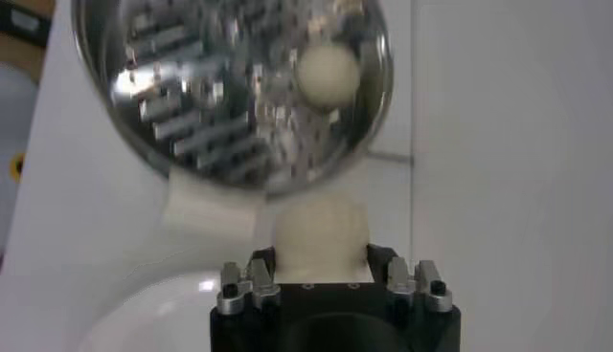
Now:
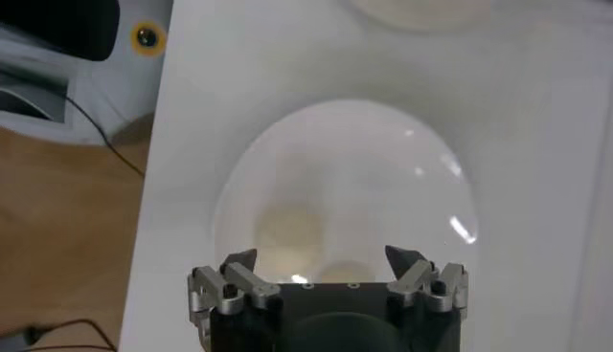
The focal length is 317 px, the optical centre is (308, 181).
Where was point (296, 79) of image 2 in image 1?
[137, 257]
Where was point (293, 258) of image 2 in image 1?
out of view
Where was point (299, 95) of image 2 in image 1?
[140, 270]
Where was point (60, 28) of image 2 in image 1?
out of view
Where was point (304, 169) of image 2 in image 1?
[146, 337]
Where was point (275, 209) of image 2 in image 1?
out of view
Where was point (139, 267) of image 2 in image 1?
out of view
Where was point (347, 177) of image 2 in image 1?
[188, 334]
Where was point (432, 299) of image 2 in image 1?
on the gripper
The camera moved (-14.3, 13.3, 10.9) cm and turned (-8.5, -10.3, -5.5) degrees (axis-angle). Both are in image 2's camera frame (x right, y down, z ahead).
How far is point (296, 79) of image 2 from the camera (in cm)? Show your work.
Same point in image 1: (137, 257)
Lens distortion: small
With the camera's turn undone = (137, 257) rotated by (8.5, 10.3, 5.5) degrees = (204, 192)
Parallax in y = 192 - 79 = 113 px
Pixels from centre = 192 - 181 = 11 px
Depth = (focal length * move down - pixels from centre * move ahead) / parallax = (317 * 13.3 - 11 * 10.9) / 113 = (4216.1 - 119.9) / 113 = 4096.2 / 113 = 36.2 cm
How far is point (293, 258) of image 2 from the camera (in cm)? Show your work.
Same point in image 1: out of view, so can't triangulate
Depth by eye ≈ 35.8 cm
